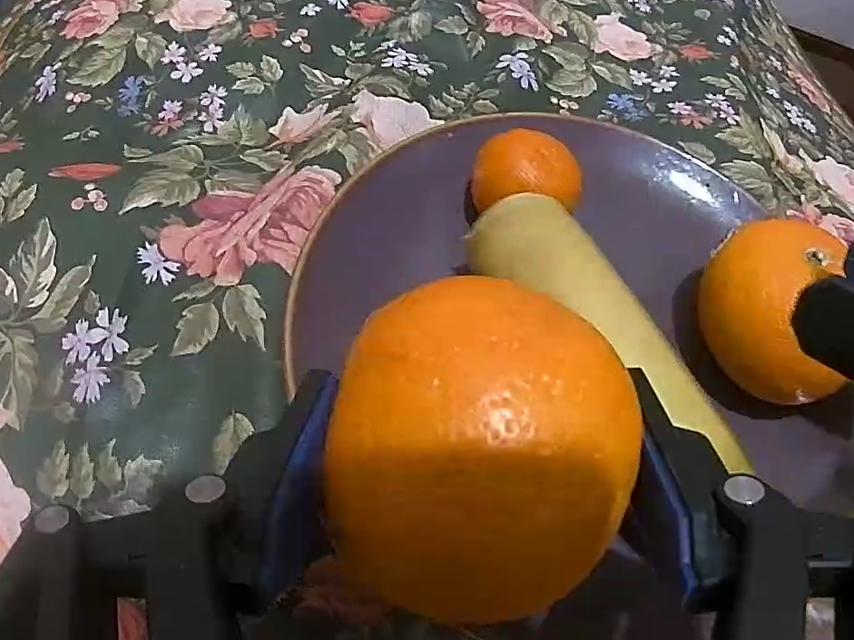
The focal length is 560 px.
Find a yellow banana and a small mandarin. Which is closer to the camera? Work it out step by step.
Yellow banana: pixel (569, 263), depth ≈ 14.3 cm
Small mandarin: pixel (525, 168), depth ≈ 17.3 cm
Compare the depths: 14.3 < 17.3
Closer: yellow banana
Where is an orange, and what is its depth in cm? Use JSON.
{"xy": [760, 312], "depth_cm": 14.5}
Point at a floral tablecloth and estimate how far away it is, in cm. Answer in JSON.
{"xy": [297, 16], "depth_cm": 26.7}
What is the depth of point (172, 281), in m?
0.143
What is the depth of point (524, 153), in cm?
17.5
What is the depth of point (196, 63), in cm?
23.7
